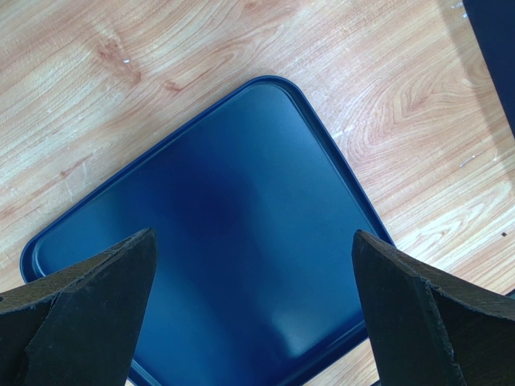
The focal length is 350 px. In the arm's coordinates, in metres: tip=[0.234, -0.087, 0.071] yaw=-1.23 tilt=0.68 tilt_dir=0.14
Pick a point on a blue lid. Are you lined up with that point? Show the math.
Blue lid: at (246, 201)
Where the gripper would land if lowered straight down: (238, 205)
Gap right in the image ≈ 0.005 m
Gap up in the image ≈ 0.001 m
Image right, in the arm's axes = (cos(yaw), sin(yaw)) = (cos(-1.23), sin(-1.23)) = (0.334, -0.942)
Image up, in the arm's axes = (-sin(yaw), cos(yaw)) = (0.942, 0.334)
Move = gap right × image right + gap up × image up = 0.005 × (0.334, -0.942) + 0.001 × (0.942, 0.334) = (0.003, -0.004) m
New position = tip + move = (0.234, -0.087) + (0.003, -0.004) = (0.237, -0.091) m
Distance to move = √(0.003² + (-0.004)²) = 0.005 m
Lined up (within 0.02 m)? 0.005 < 0.02, so yes
